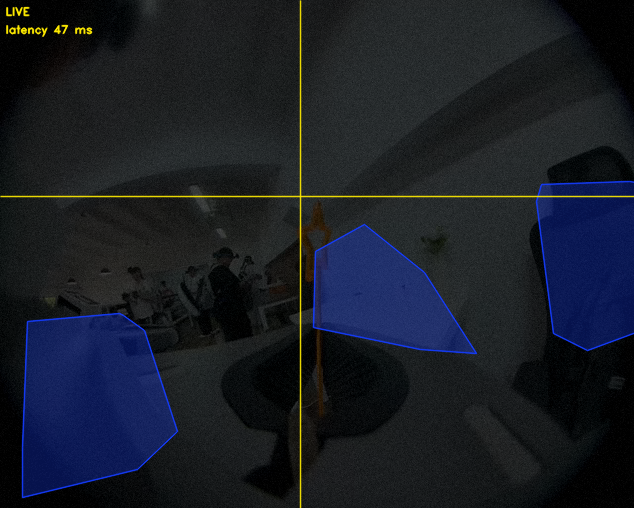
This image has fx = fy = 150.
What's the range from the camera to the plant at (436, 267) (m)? 0.527 meters
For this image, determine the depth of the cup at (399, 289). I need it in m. 0.706 meters
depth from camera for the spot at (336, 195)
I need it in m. 0.960 meters
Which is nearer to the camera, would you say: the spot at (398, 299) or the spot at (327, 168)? the spot at (398, 299)
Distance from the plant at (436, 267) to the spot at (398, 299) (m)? 0.272 meters
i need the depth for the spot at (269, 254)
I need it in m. 3.874 meters
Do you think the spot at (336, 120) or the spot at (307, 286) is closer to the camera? the spot at (336, 120)
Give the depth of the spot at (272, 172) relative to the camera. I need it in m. 1.447 meters
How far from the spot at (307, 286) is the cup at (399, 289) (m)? 0.786 meters
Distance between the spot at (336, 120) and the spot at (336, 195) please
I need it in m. 0.503 meters
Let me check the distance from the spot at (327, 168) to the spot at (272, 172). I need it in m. 0.764 meters
